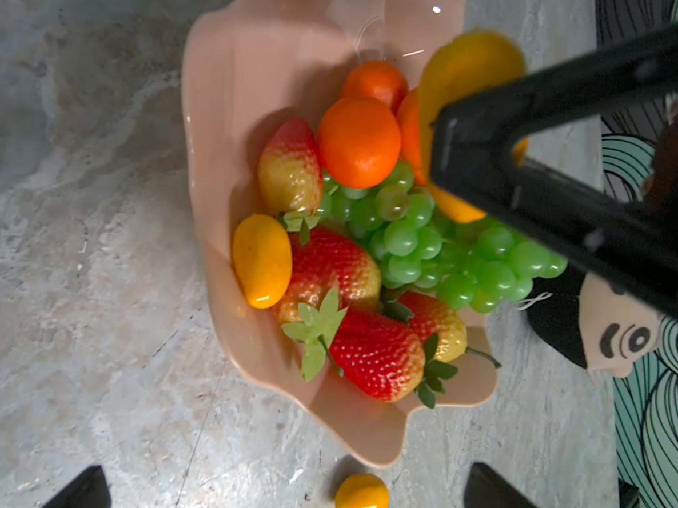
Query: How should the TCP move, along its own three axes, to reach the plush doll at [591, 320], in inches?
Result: 10.5 in right, 4.3 in down and 8.5 in forward.
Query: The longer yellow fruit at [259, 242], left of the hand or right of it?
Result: Left.
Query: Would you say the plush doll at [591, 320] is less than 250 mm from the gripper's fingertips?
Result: Nope.
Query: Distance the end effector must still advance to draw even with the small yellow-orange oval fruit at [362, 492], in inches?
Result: 3.6 in.
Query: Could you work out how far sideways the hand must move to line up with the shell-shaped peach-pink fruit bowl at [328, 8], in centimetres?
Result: 2.1 cm right.
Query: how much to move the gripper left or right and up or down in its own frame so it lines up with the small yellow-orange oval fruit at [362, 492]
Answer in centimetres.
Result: 4.7 cm right and 14.3 cm down.
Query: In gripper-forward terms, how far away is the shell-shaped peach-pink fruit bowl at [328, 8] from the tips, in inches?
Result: 6.8 in.
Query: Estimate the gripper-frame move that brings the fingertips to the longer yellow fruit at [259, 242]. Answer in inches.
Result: 0.5 in left, 0.8 in up and 3.4 in forward.
